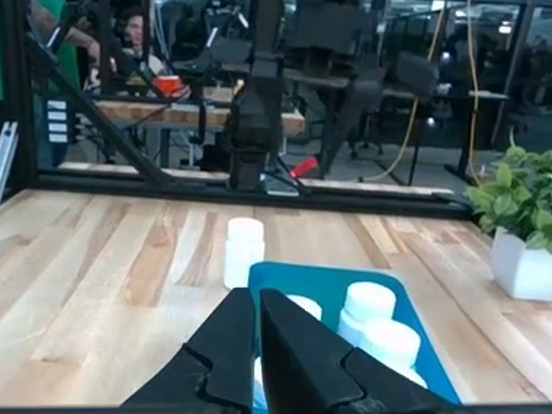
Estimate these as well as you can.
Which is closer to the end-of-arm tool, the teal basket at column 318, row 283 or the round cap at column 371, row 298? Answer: Of the teal basket at column 318, row 283 and the round cap at column 371, row 298, the one with less distance to the fingertips is the round cap.
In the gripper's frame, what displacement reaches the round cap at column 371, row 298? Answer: Measured from the fingertips in the gripper's own frame, the round cap at column 371, row 298 lies 8.4 cm to the right, 8.9 cm down and 17.4 cm forward.
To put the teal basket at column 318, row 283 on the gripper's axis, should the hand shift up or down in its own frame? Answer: To aim directly at the teal basket at column 318, row 283, the end effector must shift, in its own frame, down.
